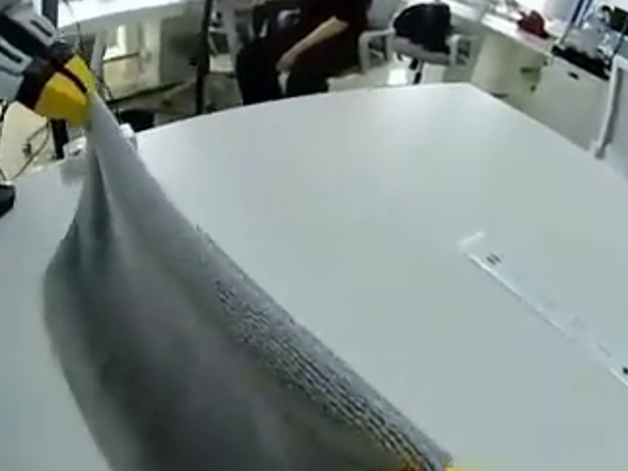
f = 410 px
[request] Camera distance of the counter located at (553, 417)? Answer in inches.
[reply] Approximately 11.0 inches.
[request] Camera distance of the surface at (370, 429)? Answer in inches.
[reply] Approximately 4.5 inches.
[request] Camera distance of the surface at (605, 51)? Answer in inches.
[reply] Approximately 155.5 inches.
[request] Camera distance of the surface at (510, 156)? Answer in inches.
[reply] Approximately 26.7 inches.
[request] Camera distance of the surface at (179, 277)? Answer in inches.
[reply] Approximately 7.2 inches.
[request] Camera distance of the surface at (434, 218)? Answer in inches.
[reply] Approximately 19.3 inches.
